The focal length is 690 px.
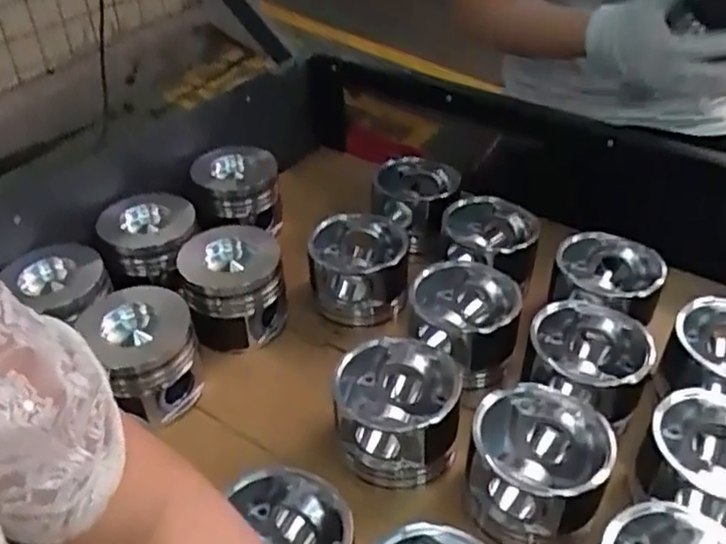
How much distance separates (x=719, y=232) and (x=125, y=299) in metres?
0.753

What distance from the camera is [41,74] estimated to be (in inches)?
95.52

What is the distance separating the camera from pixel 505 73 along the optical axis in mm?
1031

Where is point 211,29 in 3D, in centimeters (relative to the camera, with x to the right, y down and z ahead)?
(-57.0, -91.2, 259.7)

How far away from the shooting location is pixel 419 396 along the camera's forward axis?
2.213 ft

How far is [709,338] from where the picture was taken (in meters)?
0.711

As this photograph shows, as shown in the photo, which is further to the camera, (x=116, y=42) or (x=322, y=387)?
(x=116, y=42)

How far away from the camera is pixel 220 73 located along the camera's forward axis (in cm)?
241.1

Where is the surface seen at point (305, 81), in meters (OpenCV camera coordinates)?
(-0.092, -0.301, 1.093)

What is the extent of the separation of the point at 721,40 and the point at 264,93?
680 millimetres

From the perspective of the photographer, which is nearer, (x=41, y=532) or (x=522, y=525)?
(x=41, y=532)

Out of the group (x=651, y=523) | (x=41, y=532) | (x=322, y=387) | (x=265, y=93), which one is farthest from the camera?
(x=265, y=93)

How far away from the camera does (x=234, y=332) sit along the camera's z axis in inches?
29.97

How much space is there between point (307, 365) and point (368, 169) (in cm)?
37.3

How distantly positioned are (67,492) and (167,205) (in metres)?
0.593

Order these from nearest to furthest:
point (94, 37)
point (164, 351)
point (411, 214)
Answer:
1. point (164, 351)
2. point (411, 214)
3. point (94, 37)

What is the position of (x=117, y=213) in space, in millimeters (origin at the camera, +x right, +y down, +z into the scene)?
(-287, -69, 808)

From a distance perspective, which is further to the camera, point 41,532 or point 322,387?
point 322,387

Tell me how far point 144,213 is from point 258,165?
0.202m

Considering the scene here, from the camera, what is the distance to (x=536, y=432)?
2.026 feet

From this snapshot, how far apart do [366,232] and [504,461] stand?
1.178 ft

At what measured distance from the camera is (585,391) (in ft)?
2.101

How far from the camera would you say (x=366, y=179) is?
104.0 centimetres
